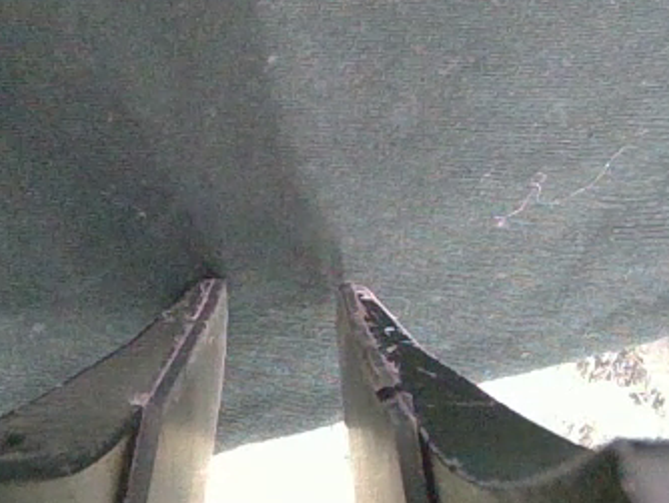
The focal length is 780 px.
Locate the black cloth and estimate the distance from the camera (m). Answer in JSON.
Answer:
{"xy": [283, 15], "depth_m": 0.125}

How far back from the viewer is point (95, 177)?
0.129 metres

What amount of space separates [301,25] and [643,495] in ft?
0.349

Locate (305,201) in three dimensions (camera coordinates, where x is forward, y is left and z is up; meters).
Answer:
(0.148, 0.006, 0.010)

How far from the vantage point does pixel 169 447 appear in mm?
84

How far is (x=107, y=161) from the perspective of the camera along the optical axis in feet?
0.422

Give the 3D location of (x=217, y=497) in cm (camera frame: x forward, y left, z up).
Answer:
(18.5, 2.8, -5.7)

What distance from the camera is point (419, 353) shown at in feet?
0.354

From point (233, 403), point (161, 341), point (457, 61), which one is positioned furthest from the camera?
point (233, 403)

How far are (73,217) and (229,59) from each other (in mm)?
38

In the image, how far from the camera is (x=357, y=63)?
0.134 m

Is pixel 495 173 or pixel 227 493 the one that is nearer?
pixel 495 173

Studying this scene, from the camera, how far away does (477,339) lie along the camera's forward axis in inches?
7.20

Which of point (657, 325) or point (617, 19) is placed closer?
point (617, 19)

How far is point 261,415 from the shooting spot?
174 millimetres

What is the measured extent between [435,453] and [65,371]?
9.8 centimetres

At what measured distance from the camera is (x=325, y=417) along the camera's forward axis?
0.595 feet

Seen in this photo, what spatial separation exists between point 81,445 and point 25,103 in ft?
0.219
